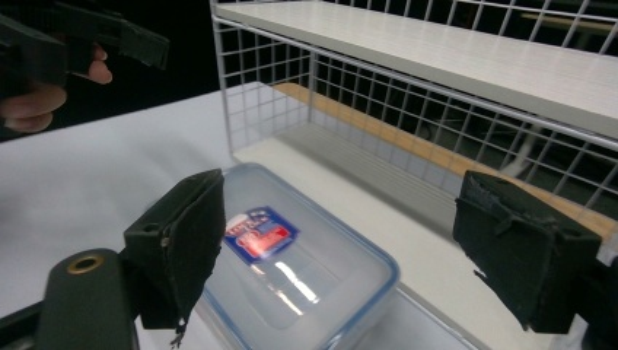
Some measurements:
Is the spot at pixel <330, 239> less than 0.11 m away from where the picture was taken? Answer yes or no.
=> No.
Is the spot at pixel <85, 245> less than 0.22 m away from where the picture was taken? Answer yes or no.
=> No.
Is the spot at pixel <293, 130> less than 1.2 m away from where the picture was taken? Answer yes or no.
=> Yes.
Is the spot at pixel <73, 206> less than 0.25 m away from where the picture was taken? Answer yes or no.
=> No.
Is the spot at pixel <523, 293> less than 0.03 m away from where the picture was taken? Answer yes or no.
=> No.
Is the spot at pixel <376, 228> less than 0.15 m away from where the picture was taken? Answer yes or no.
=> No.
